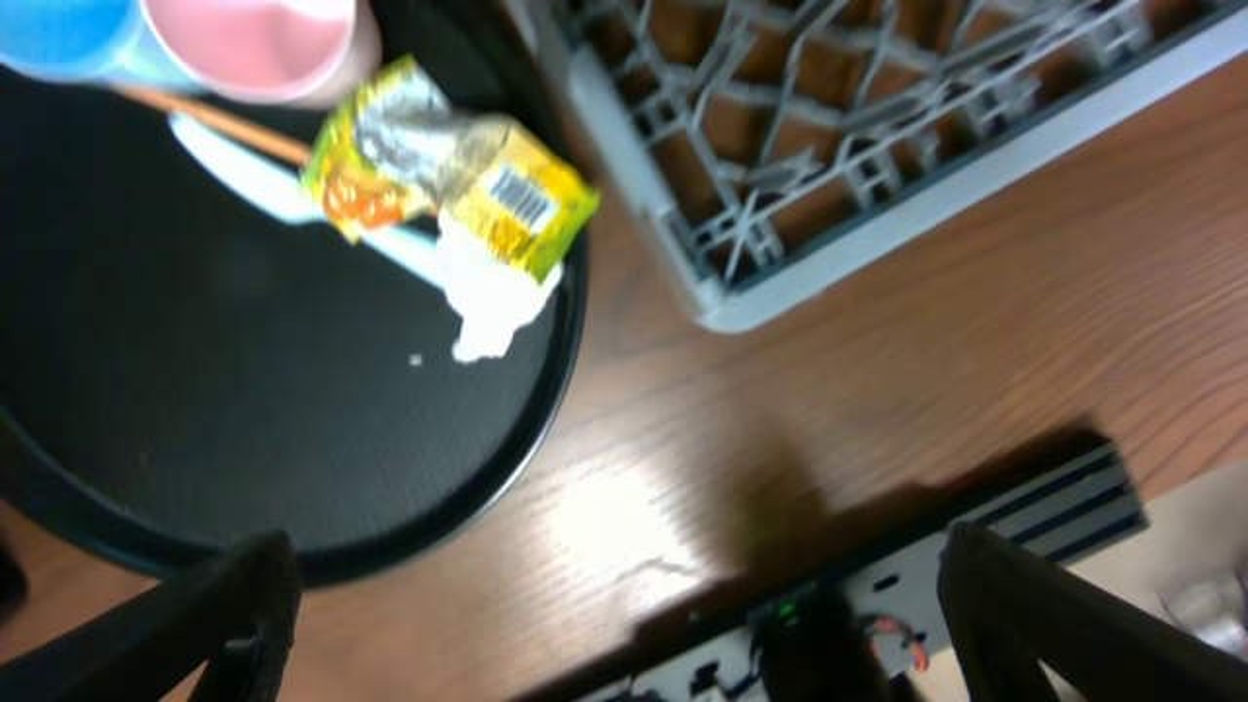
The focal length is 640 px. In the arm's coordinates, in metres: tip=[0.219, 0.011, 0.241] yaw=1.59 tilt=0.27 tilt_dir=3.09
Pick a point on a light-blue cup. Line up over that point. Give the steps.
Light-blue cup: at (71, 39)
Spot straight below the gripper: (612, 337)
Error right in the picture ≈ -0.209 m
Error up in the picture ≈ 0.127 m
Picture right, in the arm's axes = (cos(yaw), sin(yaw)) = (cos(1.59), sin(1.59)) = (-0.019, 1.000)
Picture up, in the arm's axes = (-sin(yaw), cos(yaw)) = (-1.000, -0.019)
Move = error right × picture right + error up × picture up = -0.209 × (-0.019, 1.000) + 0.127 × (-1.000, -0.019) = (-0.123, -0.211) m
New position = tip + move = (0.219, 0.011) + (-0.123, -0.211) = (0.096, -0.200) m
Length of the move = √((-0.123)² + (-0.211)²) = 0.244 m
Lined up before moving (within 0.02 m)? 0.244 ≥ 0.02, so no
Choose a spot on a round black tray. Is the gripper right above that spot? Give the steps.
Round black tray: at (240, 398)
Spot straight below the gripper: (612, 337)
Error right in the picture ≈ -0.206 m
Error up in the picture ≈ -0.034 m
Picture right, in the arm's axes = (cos(yaw), sin(yaw)) = (cos(1.59), sin(1.59)) = (-0.019, 1.000)
Picture up, in the arm's axes = (-sin(yaw), cos(yaw)) = (-1.000, -0.019)
Move = error right × picture right + error up × picture up = -0.206 × (-0.019, 1.000) + (-0.034) × (-1.000, -0.019) = (0.038, -0.205) m
New position = tip + move = (0.219, 0.011) + (0.038, -0.205) = (0.257, -0.194) m
Length of the move = √(0.038² + (-0.205)²) = 0.208 m
Lined up (within 0.02 m)? 0.208 ≥ 0.02, so no
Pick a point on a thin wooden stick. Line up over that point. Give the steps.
Thin wooden stick: at (270, 143)
Spot straight below the gripper: (612, 337)
Error right in the picture ≈ -0.173 m
Error up in the picture ≈ 0.100 m
Picture right, in the arm's axes = (cos(yaw), sin(yaw)) = (cos(1.59), sin(1.59)) = (-0.019, 1.000)
Picture up, in the arm's axes = (-sin(yaw), cos(yaw)) = (-1.000, -0.019)
Move = error right × picture right + error up × picture up = -0.173 × (-0.019, 1.000) + 0.100 × (-1.000, -0.019) = (-0.097, -0.175) m
New position = tip + move = (0.219, 0.011) + (-0.097, -0.175) = (0.122, -0.164) m
Length of the move = √((-0.097)² + (-0.175)²) = 0.200 m
Lined up before moving (within 0.02 m)? 0.200 ≥ 0.02, so no
